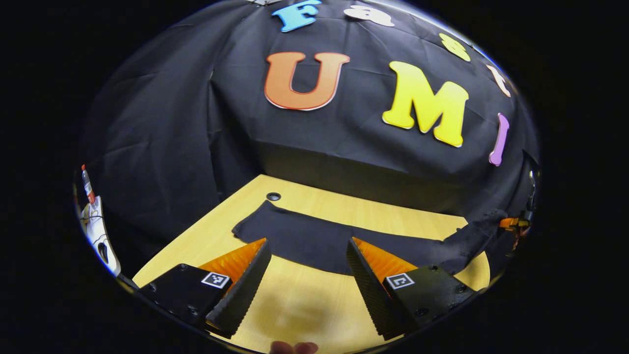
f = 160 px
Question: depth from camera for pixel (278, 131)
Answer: 414 millimetres.

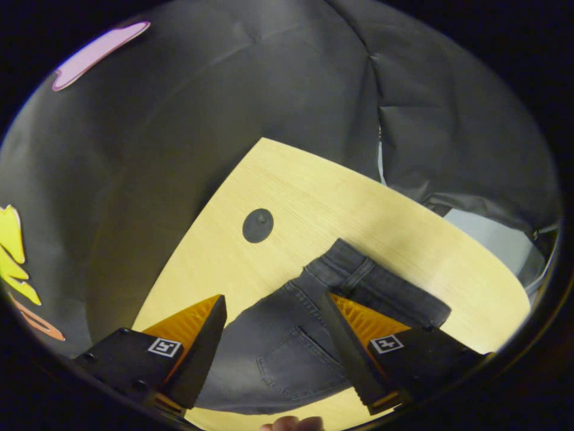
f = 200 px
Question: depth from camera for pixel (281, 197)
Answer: 273 millimetres.

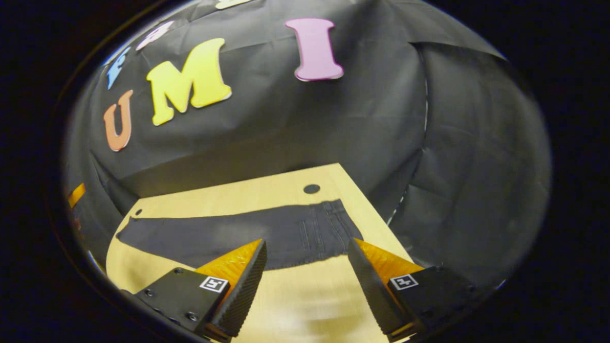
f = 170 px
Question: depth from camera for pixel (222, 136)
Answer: 504 millimetres.

